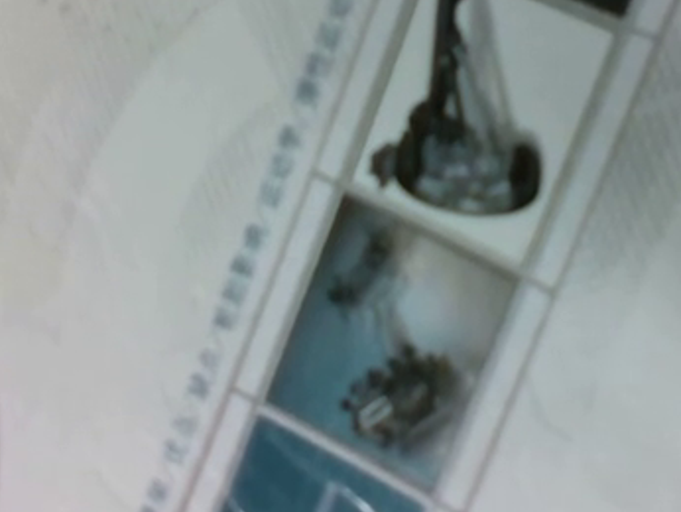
<question>From the cover at pixel [286, 101], how far is the surface at [506, 276]?</question>
<answer>~0.044 m.</answer>
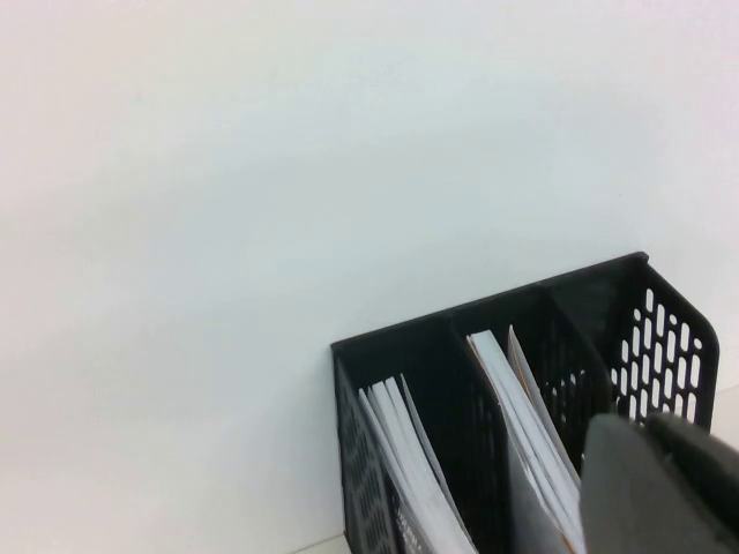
<question>From the surface at [353, 361], how far is the stand at pixel [664, 347]?</question>
<answer>~0.232 m.</answer>
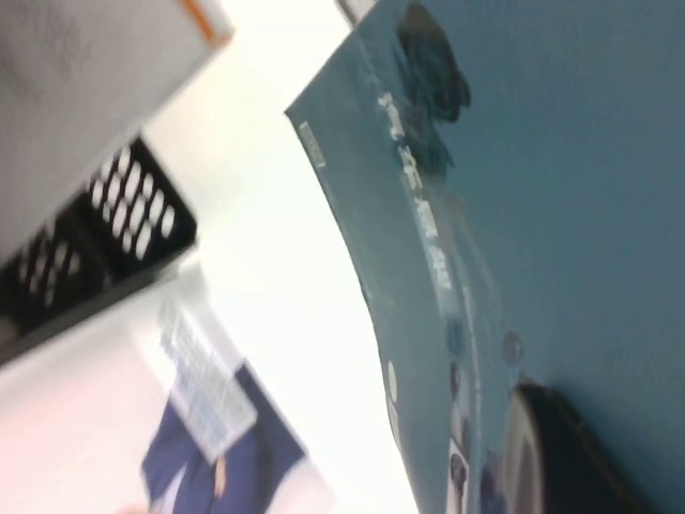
<question>From the surface at [196, 251], how far is the surface at [224, 172]?</question>
<answer>~0.117 m.</answer>
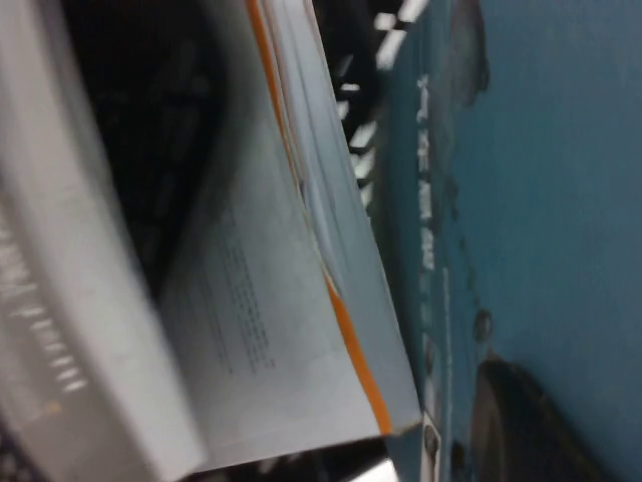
<question>From the surface at [352, 340], how far is the shelved book at pixel [321, 302]?</question>
<answer>~0.015 m.</answer>
